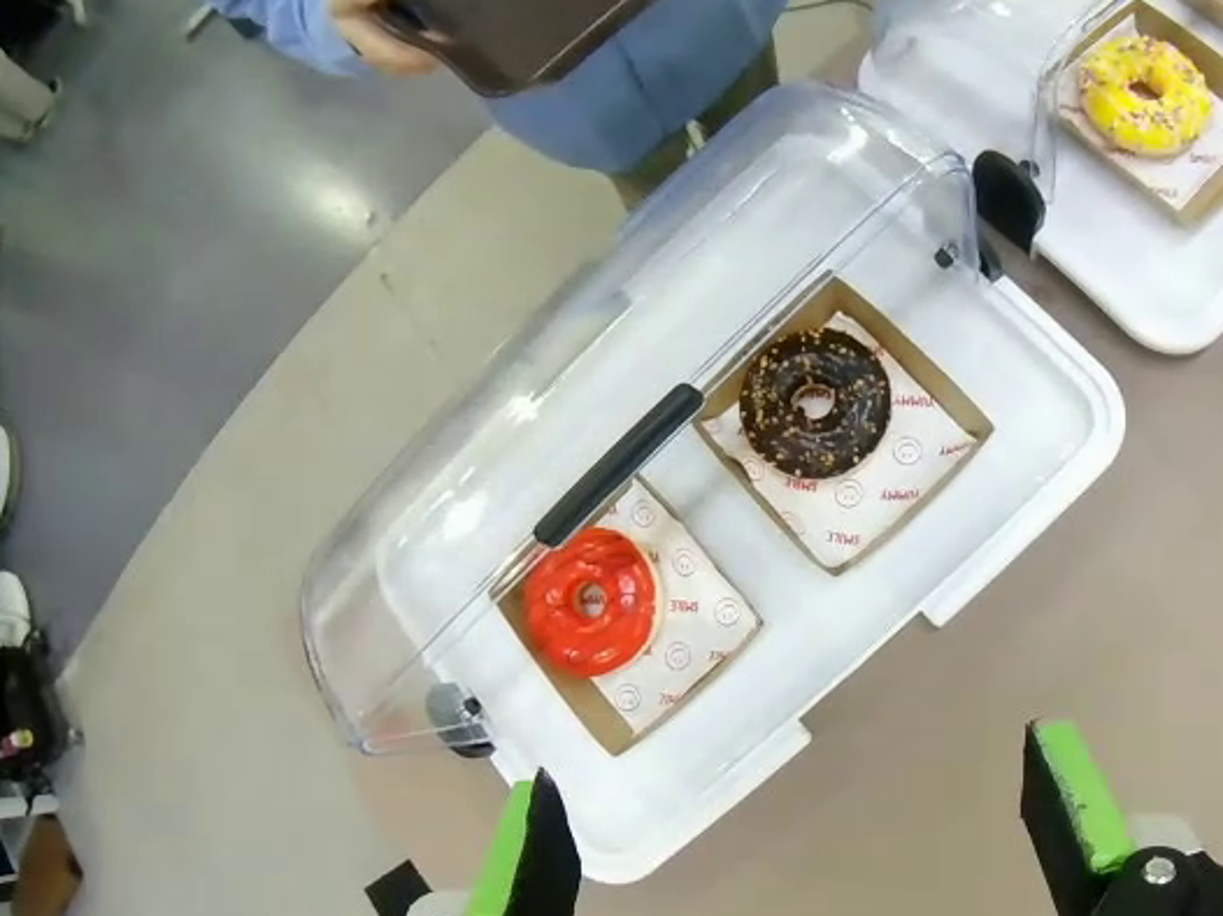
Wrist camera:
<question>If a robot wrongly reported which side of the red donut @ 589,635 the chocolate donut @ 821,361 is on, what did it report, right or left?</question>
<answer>left</answer>
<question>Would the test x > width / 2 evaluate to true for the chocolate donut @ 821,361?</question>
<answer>yes</answer>
